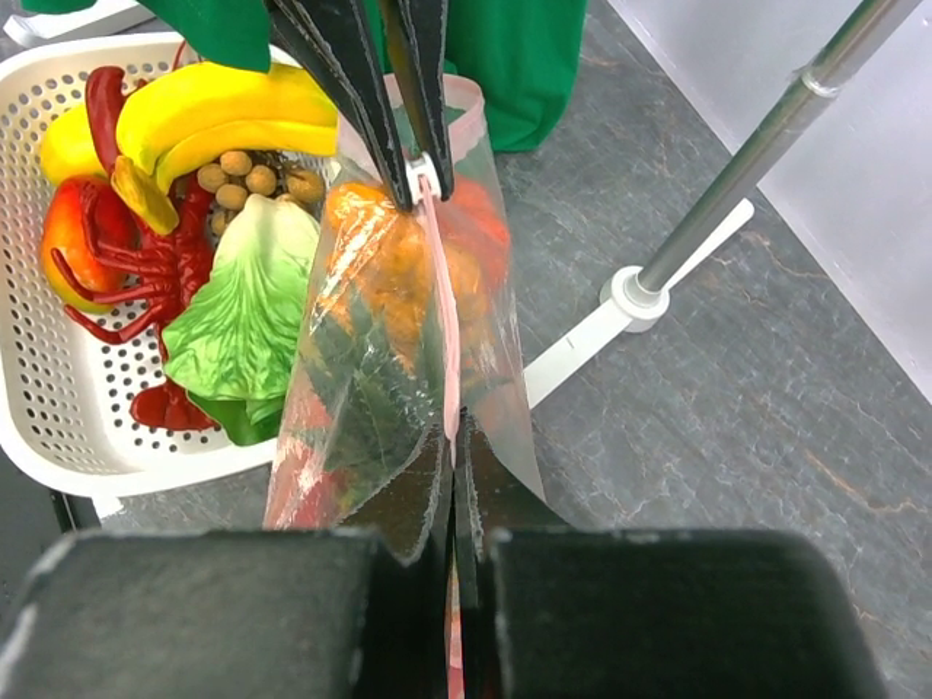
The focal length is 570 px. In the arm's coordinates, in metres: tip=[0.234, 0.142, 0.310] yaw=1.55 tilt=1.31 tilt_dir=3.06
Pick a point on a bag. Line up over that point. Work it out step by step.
Bag: pixel (364, 404)
Spot straight below the gripper: (374, 551)
Error right in the image ≈ -0.022 m
Error up in the image ≈ 0.020 m
Image right, in the arm's axes = (cos(yaw), sin(yaw)) = (cos(1.55), sin(1.55)) = (0.021, 1.000)
Image up, in the arm's axes = (-sin(yaw), cos(yaw)) = (-1.000, 0.021)
Move = error right × image right + error up × image up = -0.022 × (0.021, 1.000) + 0.020 × (-1.000, 0.021) = (-0.020, -0.022) m
Target = tip + move = (0.234, 0.142) + (-0.020, -0.022) = (0.214, 0.120) m
Length of the move = √((-0.020)² + (-0.022)²) = 0.030 m
Lined up to begin with (within 0.02 m)? 0.030 ≥ 0.02, so no
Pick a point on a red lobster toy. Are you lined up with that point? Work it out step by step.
Red lobster toy: pixel (172, 262)
Spot straight below the gripper: (374, 551)
Error right in the image ≈ -0.162 m
Error up in the image ≈ 0.192 m
Image right, in the arm's axes = (cos(yaw), sin(yaw)) = (cos(1.55), sin(1.55)) = (0.021, 1.000)
Image up, in the arm's axes = (-sin(yaw), cos(yaw)) = (-1.000, 0.021)
Move = error right × image right + error up × image up = -0.162 × (0.021, 1.000) + 0.192 × (-1.000, 0.021) = (-0.195, -0.158) m
Target = tip + move = (0.234, 0.142) + (-0.195, -0.158) = (0.039, -0.016) m
Length of the move = √((-0.195)² + (-0.158)²) = 0.251 m
Lined up (within 0.02 m)? 0.251 ≥ 0.02, so no
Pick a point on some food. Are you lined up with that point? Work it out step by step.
Food: pixel (85, 210)
Spot straight below the gripper: (374, 551)
Error right in the image ≈ -0.217 m
Error up in the image ≈ 0.212 m
Image right, in the arm's axes = (cos(yaw), sin(yaw)) = (cos(1.55), sin(1.55)) = (0.021, 1.000)
Image up, in the arm's axes = (-sin(yaw), cos(yaw)) = (-1.000, 0.021)
Move = error right × image right + error up × image up = -0.217 × (0.021, 1.000) + 0.212 × (-1.000, 0.021) = (-0.217, -0.213) m
Target = tip + move = (0.234, 0.142) + (-0.217, -0.213) = (0.017, -0.071) m
Length of the move = √((-0.217)² + (-0.213)²) = 0.304 m
Lined up (within 0.02 m)? 0.304 ≥ 0.02, so no
